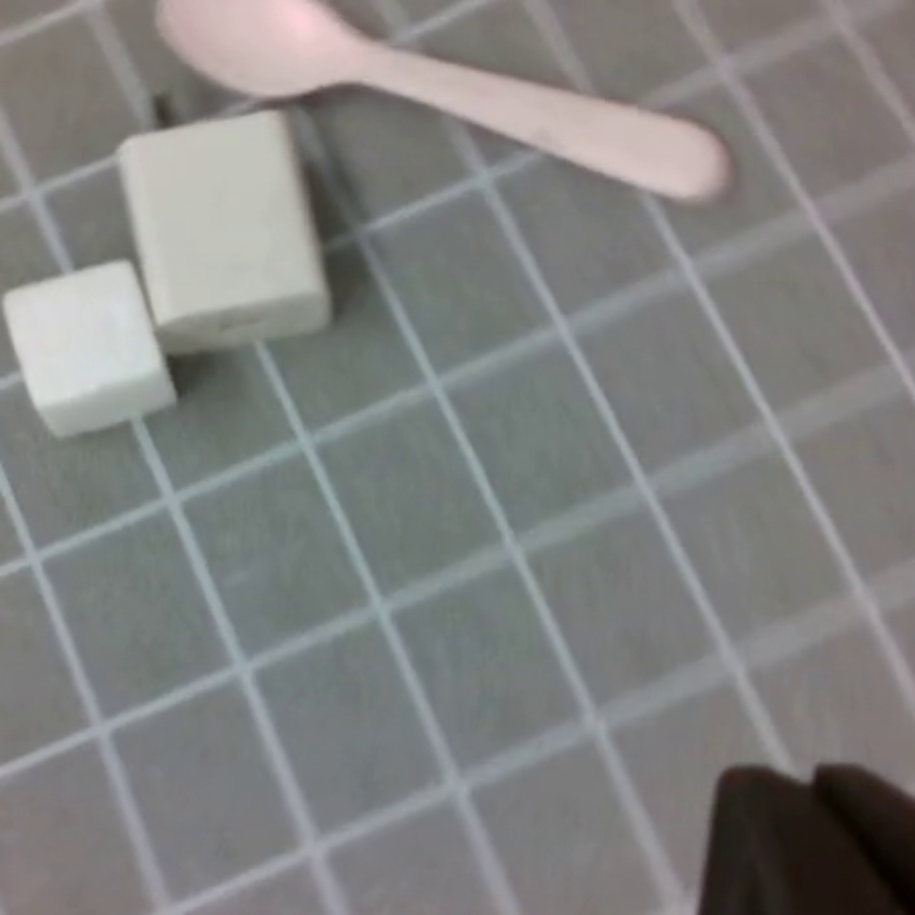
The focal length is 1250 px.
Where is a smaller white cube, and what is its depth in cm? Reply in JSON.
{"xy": [90, 344], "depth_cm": 32.4}
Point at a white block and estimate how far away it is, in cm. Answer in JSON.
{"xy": [220, 226], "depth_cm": 33.1}
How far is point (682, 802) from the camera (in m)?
0.329
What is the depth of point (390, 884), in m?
0.325
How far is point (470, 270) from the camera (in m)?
0.361
